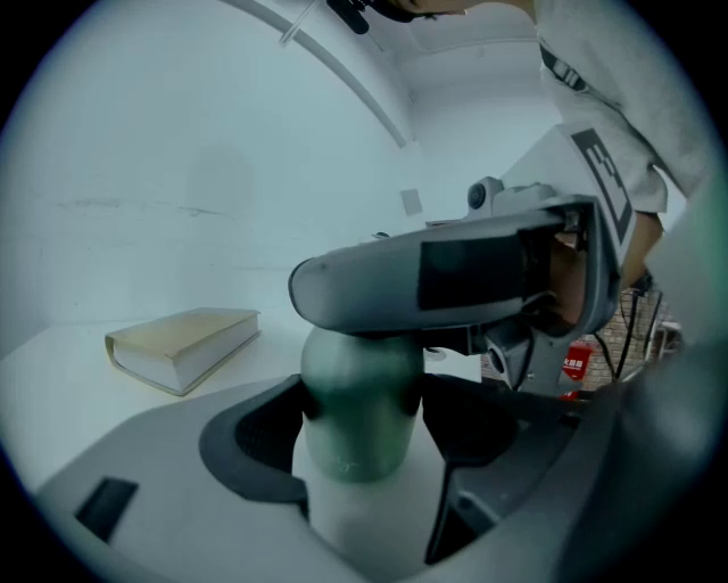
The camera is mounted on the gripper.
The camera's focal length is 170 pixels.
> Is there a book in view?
Yes, a closed book is lying on the left.
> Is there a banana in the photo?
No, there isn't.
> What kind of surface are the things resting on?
They are on a plain white surface next to a pale wall.
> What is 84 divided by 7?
84 divided by 7 is 12.
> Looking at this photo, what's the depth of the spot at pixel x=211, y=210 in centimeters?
35.9 centimetres
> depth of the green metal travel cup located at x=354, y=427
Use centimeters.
6.4 centimetres
